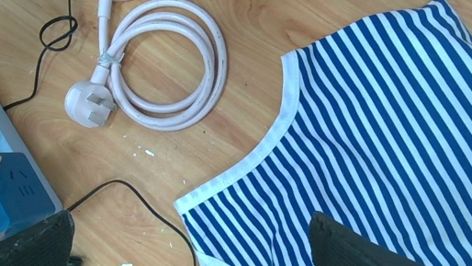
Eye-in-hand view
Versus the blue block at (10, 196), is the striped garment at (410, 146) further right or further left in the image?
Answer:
Right.
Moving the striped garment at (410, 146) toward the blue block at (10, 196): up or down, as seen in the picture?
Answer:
Down.
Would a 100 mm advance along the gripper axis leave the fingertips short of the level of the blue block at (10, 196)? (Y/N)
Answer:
N.
